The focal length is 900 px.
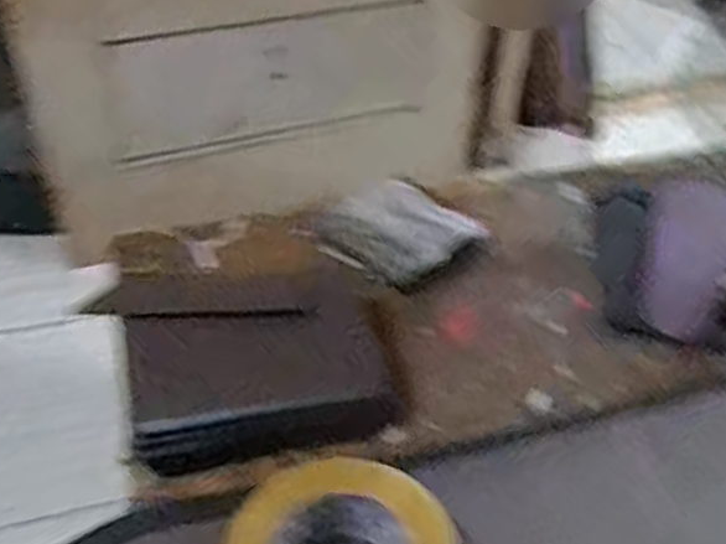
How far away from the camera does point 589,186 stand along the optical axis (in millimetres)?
883

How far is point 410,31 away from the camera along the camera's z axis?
160.4 cm

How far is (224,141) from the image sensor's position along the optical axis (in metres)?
1.52

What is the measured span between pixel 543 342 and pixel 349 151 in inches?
42.03

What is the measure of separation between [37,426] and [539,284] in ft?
2.84

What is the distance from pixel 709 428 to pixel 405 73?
1.15 meters

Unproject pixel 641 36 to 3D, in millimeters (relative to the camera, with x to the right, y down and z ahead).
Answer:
(817, -686, 2595)

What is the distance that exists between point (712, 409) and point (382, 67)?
3.565ft

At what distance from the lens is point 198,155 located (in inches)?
59.78

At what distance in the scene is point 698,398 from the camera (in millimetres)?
648

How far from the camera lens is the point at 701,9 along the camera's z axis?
252.9cm

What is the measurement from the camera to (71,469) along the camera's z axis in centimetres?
127.7

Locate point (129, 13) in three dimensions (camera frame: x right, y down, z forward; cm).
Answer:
(-32.5, -36.5, 132.8)

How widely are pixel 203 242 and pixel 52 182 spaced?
0.83m

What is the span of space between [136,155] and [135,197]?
9.3cm

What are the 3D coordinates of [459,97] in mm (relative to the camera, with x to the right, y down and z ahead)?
(194, -343, 1781)

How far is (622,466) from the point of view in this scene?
59.6 cm

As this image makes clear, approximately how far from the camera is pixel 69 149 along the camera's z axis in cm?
148.4
